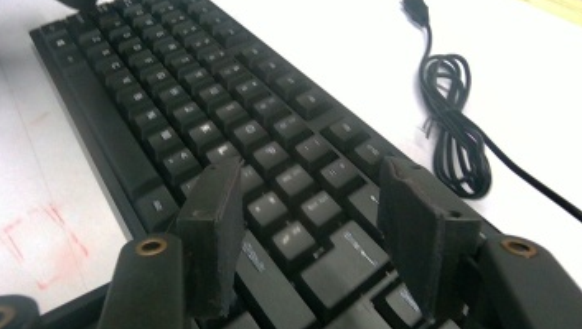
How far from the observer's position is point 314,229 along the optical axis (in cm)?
15.2

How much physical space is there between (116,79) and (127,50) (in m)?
0.031

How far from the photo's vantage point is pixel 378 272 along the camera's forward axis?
0.141m

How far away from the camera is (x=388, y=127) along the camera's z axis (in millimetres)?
220

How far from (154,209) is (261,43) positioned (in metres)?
0.137

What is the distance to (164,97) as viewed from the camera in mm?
203

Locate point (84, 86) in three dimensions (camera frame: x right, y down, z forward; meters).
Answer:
(-0.125, -0.048, 0.213)

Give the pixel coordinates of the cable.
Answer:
(450,134)

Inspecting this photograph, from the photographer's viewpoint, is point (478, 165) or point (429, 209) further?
point (478, 165)

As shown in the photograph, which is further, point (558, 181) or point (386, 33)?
point (386, 33)

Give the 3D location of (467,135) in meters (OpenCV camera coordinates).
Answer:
(0.094, -0.015, 0.194)

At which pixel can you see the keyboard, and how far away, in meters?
(178, 76), 0.218 meters

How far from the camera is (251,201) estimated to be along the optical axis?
163 mm

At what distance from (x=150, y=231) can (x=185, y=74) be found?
0.106 m

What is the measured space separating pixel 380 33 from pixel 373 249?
0.197m

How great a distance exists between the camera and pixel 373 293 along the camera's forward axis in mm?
139

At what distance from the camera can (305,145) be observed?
0.178 meters

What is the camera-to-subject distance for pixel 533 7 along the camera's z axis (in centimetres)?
31.7

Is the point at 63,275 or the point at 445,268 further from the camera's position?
the point at 63,275
